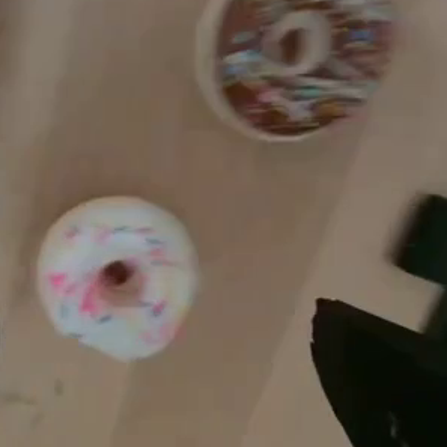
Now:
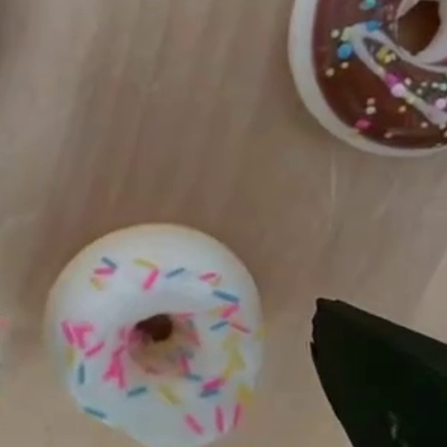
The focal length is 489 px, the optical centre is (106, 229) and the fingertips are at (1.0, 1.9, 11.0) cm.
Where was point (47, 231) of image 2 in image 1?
[33, 207]
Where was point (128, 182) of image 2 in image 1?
[90, 167]
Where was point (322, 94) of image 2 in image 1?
[222, 98]
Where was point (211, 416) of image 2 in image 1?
[159, 330]
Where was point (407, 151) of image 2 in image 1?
[289, 137]
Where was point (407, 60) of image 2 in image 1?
[278, 75]
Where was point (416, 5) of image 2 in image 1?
[287, 33]
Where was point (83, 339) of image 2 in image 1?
[62, 284]
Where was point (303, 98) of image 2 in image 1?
[208, 102]
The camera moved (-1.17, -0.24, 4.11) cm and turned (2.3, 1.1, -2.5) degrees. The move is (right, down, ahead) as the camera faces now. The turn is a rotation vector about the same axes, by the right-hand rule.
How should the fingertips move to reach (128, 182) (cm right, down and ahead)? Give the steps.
In image 1: (90, 167)
Lens distortion: small
Without the rotation = (90, 167) rotated by (-2.3, -1.1, 2.5) degrees = (83, 186)
Parallax in x = 83 - 128 = -45 px
Pixels from centre = 83 - 106 = -23 px
Depth = (focal length · move right - pixels from centre · move ahead) / parallax = (489 · (-1.17) - (-23) · 4.11) / (-45) = (-572.13 - (-94.53)) / (-45) = -477.6 / (-45) = 10.6 cm
Right of the camera = (x - centre x) · depth / focal length = (128 - 106) · 10.6 / 489 = 0.5 cm
Down from the camera = (y - centre y) · depth / focal length = (182 - 229) · 10.6 / 489 = -1.0 cm
From the fingertips = (right, down, depth) - fingertips = (0.5, -1.0, 10.6) - (1.0, 1.9, 11.0) = (-0.5, -2.9, -0.4) cm
Between the fingers? no
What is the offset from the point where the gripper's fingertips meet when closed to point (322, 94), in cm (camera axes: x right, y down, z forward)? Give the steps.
In image 1: (222, 98)
Lens distortion: small
Without the rotation = (222, 98) rotated by (-2.3, -1.1, 2.5) degrees = (216, 124)
Parallax in x = 216 - 322 = -106 px
Pixels from centre = 216 - 106 = 110 px
Depth = (focal length · move right - pixels from centre · move ahead) / parallax = (489 · (-1.17) - 110 · 4.11) / (-106) = (-572.13 - 452.1) / (-106) = -1024.23 / (-106) = 9.7 cm
Right of the camera = (x - centre x) · depth / focal length = (322 - 106) · 9.7 / 489 = 4.3 cm
Down from the camera = (y - centre y) · depth / focal length = (94 - 229) · 9.7 / 489 = -2.7 cm
From the fingertips = (right, down, depth) - fingertips = (4.3, -2.7, 9.7) - (1.0, 1.9, 11.0) = (3.3, -4.6, -1.3) cm
Between the fingers? no
